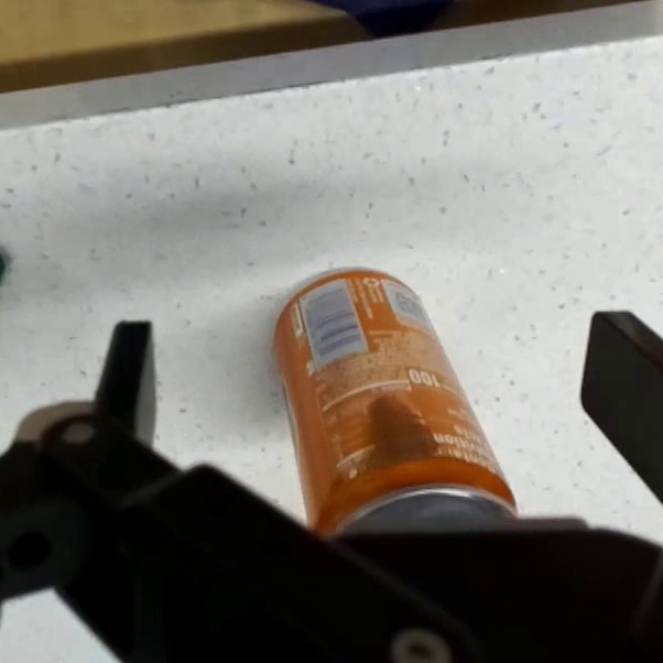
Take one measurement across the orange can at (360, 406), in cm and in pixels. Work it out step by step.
Actual span: about 5.3 cm
Endpoints: (291, 420), (461, 387)
Span in the image = sqrt((461 - 291)^2 + (420 - 387)^2) = 173 px
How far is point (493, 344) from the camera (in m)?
0.312
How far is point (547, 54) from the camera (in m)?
0.259
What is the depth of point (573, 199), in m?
0.284
